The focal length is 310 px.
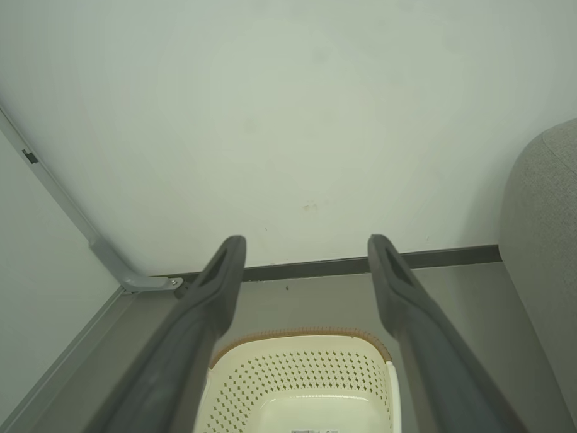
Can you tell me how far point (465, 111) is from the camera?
502 mm

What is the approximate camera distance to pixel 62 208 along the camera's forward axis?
2.847 ft

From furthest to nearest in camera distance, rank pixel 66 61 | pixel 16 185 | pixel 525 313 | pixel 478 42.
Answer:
pixel 16 185 > pixel 66 61 > pixel 525 313 > pixel 478 42

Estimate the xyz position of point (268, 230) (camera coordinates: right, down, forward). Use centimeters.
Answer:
(-5.1, 3.5, 77.6)

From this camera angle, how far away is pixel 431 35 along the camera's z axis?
1.507ft

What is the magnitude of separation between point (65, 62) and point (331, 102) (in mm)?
535

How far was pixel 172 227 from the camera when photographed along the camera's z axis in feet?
2.804

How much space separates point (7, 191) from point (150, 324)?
462 mm

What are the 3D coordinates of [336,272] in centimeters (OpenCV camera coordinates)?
(12.0, 14.3, 78.1)

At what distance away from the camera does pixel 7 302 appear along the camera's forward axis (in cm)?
71.9

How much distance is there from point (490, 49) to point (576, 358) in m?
0.430

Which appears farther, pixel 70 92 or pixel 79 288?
pixel 79 288

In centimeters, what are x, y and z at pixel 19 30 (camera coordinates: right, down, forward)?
(-51.9, -35.9, 64.1)

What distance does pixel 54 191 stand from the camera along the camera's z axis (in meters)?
0.855

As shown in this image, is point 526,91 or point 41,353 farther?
point 41,353

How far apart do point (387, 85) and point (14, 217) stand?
0.867 meters

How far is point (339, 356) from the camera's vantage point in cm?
49.2

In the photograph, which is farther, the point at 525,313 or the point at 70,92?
the point at 70,92

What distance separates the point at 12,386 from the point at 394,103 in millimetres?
989

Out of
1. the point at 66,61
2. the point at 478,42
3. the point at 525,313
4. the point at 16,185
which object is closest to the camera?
the point at 478,42

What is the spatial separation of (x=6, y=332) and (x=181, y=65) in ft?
2.264

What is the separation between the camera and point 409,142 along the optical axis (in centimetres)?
55.8

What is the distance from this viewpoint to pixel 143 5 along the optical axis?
1.813 ft
